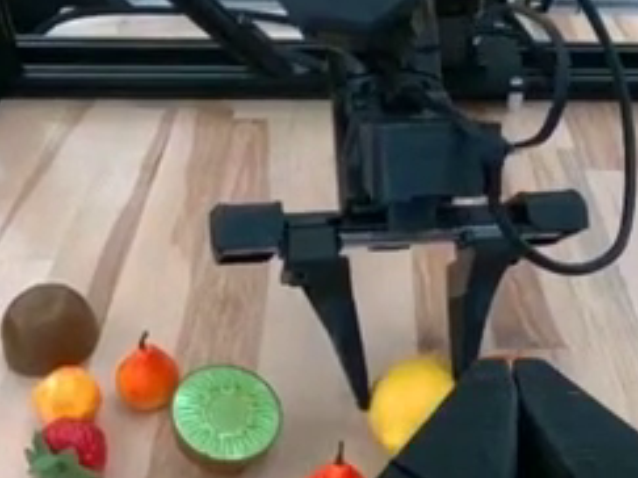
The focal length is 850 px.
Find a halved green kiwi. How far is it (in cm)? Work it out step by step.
Position in the image: (229, 416)
Edges: (185, 378), (261, 454)
Apparent size = sqrt((261 - 185)**2 + (454 - 378)**2) = 107 px
Actual size ~ 5.1 cm
Distance from the camera = focal length * actual size / apparent size = 850 * 5.1 / 107 = 40.5 cm
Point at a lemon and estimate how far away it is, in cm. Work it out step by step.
Position in the image: (416, 384)
Edges: (374, 434), (437, 360)
Apparent size = sqrt((437 - 374)**2 + (434 - 360)**2) = 97 px
Actual size ~ 4.7 cm
Distance from the camera = focal length * actual size / apparent size = 850 * 4.7 / 97 = 41.2 cm
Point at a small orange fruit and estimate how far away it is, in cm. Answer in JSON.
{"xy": [66, 392], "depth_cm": 40.8}
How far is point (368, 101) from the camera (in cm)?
39.9
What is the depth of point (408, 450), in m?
0.078
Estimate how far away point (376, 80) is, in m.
0.403
